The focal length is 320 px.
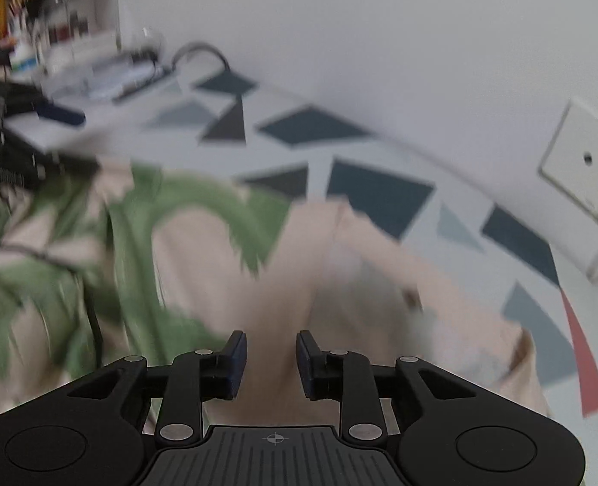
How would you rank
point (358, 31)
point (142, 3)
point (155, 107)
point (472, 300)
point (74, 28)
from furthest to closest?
1. point (74, 28)
2. point (142, 3)
3. point (155, 107)
4. point (358, 31)
5. point (472, 300)

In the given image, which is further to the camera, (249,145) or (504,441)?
(249,145)

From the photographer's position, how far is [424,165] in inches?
13.53

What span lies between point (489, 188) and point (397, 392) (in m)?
0.332

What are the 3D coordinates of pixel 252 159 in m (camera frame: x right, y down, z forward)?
(-0.045, -0.084, 0.309)

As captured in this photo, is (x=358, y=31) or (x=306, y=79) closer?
(x=358, y=31)

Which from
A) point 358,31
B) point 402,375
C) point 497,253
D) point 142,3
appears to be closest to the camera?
point 402,375

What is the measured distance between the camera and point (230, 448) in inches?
1.98

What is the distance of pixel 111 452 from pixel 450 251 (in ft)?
0.876

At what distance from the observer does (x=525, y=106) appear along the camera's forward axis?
25.3 cm

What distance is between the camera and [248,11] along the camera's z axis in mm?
381

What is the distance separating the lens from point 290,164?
1.012 feet

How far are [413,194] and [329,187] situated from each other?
0.086m

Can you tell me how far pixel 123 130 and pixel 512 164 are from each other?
0.467 meters

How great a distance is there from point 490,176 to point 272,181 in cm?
25.2

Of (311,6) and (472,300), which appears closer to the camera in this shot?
(472,300)

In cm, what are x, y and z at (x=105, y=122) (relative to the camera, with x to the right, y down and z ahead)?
(-26.6, -17.5, 36.6)

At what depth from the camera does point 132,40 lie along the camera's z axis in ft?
1.723

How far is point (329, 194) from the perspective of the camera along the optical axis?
0.281 metres

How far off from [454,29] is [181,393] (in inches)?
14.94

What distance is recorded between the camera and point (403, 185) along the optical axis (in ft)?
1.011

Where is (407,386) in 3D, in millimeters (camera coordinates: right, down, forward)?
(30, 38, 77)

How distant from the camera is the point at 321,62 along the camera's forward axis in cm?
37.5
